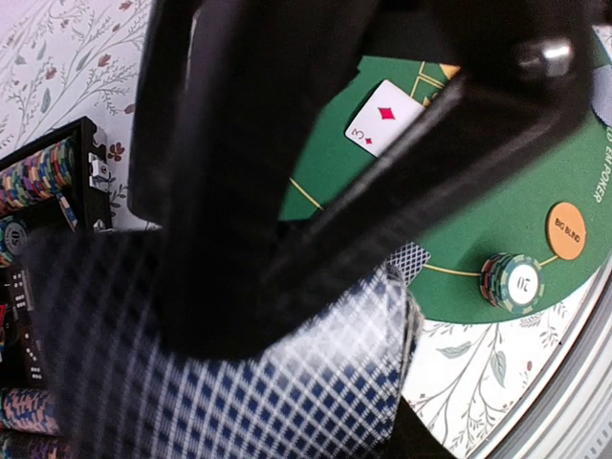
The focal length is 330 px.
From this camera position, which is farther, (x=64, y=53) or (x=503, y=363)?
(x=64, y=53)

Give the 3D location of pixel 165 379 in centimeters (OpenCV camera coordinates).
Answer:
(-2.1, 2.4, 4.3)

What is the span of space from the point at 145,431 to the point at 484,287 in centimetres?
22.4

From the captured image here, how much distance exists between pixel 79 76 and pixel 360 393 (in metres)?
0.344

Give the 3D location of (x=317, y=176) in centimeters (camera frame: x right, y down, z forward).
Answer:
(1.0, -3.4, 22.4)

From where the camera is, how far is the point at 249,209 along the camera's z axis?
3.8cm

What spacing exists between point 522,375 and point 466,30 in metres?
0.274

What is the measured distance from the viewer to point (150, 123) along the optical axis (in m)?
0.061

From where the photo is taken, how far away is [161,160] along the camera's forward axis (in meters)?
0.066

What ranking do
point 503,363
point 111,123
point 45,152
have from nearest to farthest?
point 45,152 → point 503,363 → point 111,123

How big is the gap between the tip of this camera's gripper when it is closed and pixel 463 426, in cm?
19.5

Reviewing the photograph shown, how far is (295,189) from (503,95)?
185 mm

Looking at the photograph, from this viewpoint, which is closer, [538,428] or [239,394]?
[239,394]

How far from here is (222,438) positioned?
47 mm

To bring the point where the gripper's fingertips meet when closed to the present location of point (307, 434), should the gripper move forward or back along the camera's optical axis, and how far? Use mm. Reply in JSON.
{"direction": "back", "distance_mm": 41}

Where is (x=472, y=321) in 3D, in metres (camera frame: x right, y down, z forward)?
(0.124, 0.071, 0.210)

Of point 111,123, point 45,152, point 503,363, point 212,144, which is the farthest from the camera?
point 111,123

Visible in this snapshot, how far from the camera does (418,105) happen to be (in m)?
0.228

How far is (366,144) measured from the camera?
225mm

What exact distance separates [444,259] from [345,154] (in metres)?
0.103

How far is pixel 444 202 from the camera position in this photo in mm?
46

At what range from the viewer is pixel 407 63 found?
235mm

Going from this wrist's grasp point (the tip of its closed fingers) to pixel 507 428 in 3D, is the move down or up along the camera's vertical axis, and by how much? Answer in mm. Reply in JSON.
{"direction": "down", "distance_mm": 132}

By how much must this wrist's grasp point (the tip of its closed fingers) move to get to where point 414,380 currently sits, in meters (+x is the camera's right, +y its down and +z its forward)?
(0.079, 0.059, 0.113)

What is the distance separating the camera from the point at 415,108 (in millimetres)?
228

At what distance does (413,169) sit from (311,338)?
3.2 centimetres
